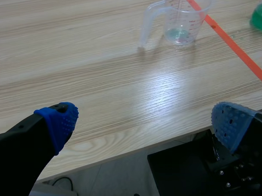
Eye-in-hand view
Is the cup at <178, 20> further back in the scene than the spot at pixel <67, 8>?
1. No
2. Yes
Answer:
1
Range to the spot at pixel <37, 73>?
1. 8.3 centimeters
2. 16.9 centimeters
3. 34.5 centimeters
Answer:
3
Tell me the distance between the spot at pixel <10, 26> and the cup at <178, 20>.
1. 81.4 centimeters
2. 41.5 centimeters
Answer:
2
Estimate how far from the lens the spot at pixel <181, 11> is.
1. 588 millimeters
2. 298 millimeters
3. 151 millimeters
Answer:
2
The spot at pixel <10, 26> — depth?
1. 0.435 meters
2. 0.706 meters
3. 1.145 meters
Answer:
1
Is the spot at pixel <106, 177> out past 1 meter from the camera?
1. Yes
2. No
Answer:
2
